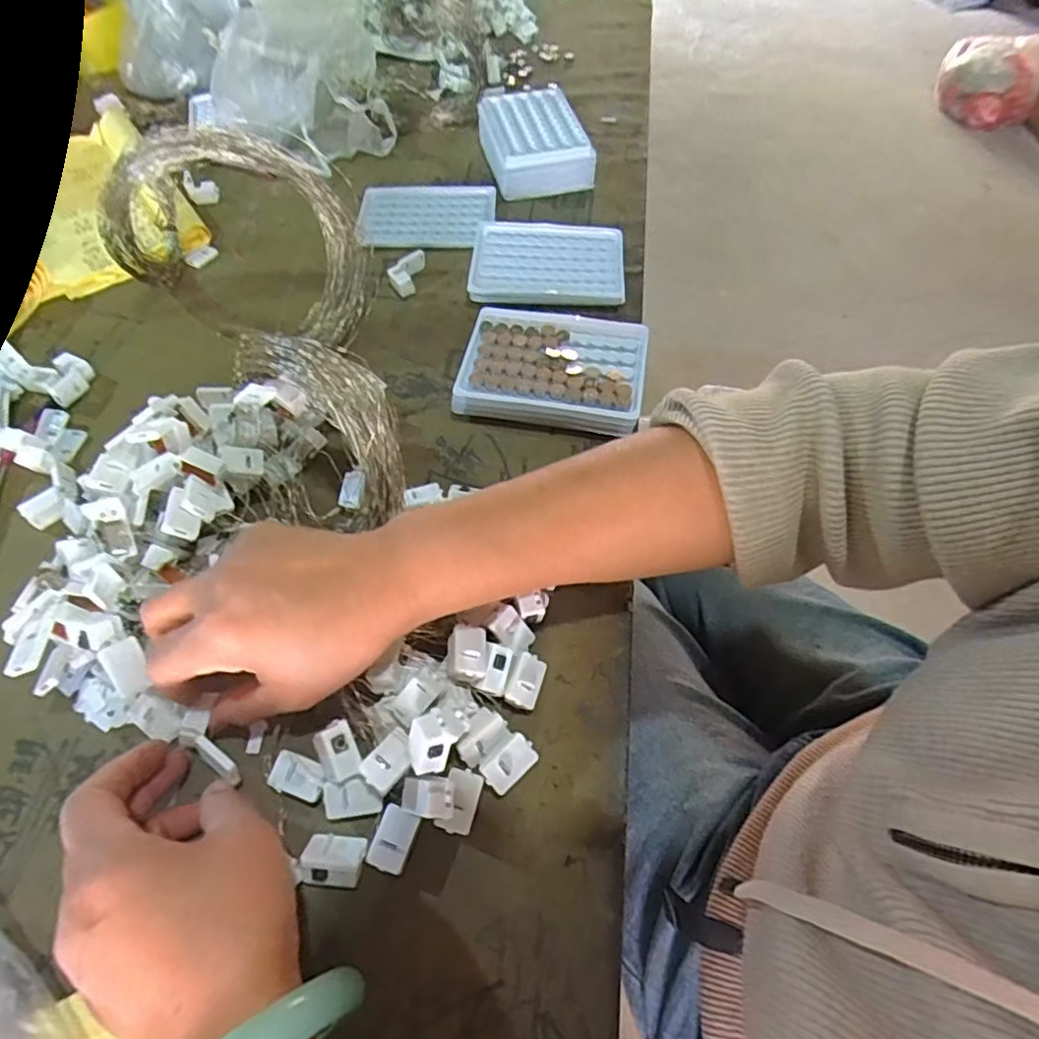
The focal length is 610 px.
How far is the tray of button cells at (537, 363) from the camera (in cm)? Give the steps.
Endpoints: (461, 360), (644, 386)
Physical size ≈ 13.8 cm
Size in the image = √((644 − 461)² + (386 − 360)²) = 185 px
Distance from the camera = focal length × physical size ÷ size in the image = 610 × 13.8 ÷ 185 = 45.5 cm
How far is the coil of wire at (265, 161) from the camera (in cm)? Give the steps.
Endpoints: (101, 193), (370, 289)
Physical size ≈ 21.7 cm
Size in the image = √((370 − 101)² + (289 − 193)²) = 286 px
Distance from the camera = focal length × physical size ÷ size in the image = 610 × 21.7 ÷ 286 = 46.3 cm
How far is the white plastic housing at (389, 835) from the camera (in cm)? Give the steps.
Endpoints: (405, 809), (380, 872)
Physical size ≈ 3.2 cm
Size in the image = √((405 − 380)² + (872 − 809)²) = 68 px
Distance from the camera = focal length × physical size ÷ size in the image = 610 × 3.2 ÷ 68 = 28.7 cm
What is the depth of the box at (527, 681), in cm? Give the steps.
Endpoints: (533, 654), (516, 709)
Physical size ≈ 3.0 cm
Size in the image = √((533 − 516)² + (709 − 654)²) = 58 px
Distance from the camera = focal length × physical size ÷ size in the image = 610 × 3.0 ÷ 58 = 31.6 cm
